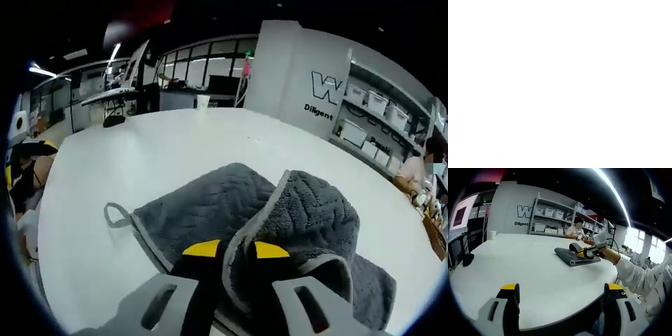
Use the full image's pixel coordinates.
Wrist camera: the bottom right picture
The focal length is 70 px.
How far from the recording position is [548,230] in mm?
2487

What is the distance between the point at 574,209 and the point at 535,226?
5.284 ft

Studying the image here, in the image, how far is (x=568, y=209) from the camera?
262.7 cm

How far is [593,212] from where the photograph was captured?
400.3 cm

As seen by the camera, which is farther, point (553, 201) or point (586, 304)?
point (553, 201)

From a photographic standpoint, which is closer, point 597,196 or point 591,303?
point 591,303

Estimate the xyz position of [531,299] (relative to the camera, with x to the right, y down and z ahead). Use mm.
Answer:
(-72, 114, 142)

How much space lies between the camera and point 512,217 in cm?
201.2

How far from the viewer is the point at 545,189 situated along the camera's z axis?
2.21 meters

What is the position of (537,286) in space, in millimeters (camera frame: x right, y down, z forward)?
(-69, 99, 189)

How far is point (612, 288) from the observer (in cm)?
7.5

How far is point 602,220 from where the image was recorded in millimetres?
4174

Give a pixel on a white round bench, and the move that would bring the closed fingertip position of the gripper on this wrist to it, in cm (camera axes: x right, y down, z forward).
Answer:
(518, 269), offset (-15.7, 1.5, 11.2)

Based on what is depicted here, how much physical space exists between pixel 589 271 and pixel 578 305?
8.37 inches

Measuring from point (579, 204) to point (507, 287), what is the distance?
3.38m

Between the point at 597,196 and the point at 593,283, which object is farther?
the point at 597,196

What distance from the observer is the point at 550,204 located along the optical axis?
237.3cm

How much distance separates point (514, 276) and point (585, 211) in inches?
141.30
